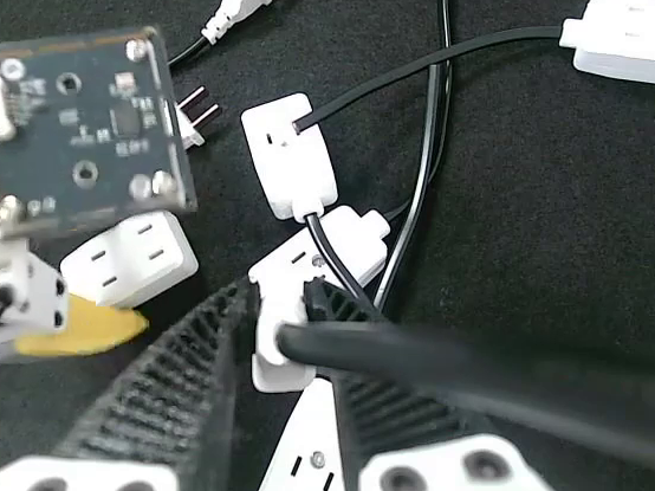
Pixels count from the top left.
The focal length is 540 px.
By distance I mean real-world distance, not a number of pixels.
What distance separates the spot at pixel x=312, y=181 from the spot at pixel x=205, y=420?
About 0.132 m apart.
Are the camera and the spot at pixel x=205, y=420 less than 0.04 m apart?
no
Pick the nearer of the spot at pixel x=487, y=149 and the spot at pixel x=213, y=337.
It's the spot at pixel x=213, y=337.
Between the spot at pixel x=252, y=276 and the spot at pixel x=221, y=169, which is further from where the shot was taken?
The farther one is the spot at pixel x=221, y=169.
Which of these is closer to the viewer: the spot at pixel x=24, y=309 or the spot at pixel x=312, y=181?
The spot at pixel x=24, y=309 is closer.
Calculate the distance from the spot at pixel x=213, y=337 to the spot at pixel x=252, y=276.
Around 0.093 m.
